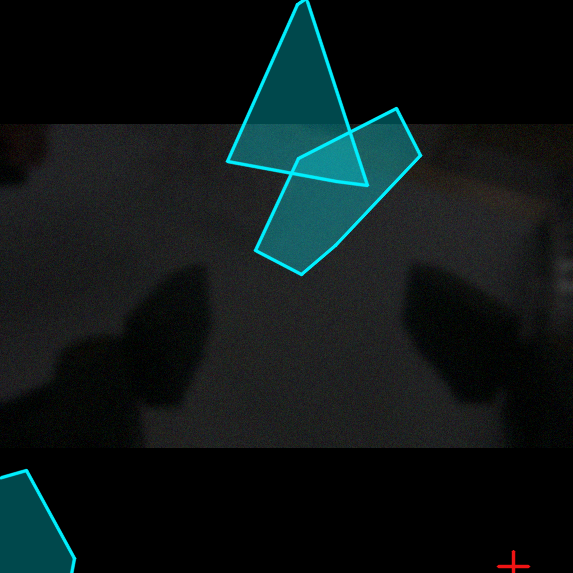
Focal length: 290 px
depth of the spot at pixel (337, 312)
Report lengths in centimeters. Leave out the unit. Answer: 21.9
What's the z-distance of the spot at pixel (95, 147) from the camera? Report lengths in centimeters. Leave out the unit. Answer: 36.6
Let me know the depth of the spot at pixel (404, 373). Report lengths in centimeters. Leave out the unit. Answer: 19.0
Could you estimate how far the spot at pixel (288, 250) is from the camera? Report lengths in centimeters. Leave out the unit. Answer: 26.0
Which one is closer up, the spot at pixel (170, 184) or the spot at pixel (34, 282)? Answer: spot at pixel (34, 282)
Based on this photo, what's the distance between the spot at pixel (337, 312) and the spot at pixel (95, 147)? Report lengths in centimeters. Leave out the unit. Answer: 36.9
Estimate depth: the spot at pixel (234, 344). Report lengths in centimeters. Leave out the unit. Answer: 19.7
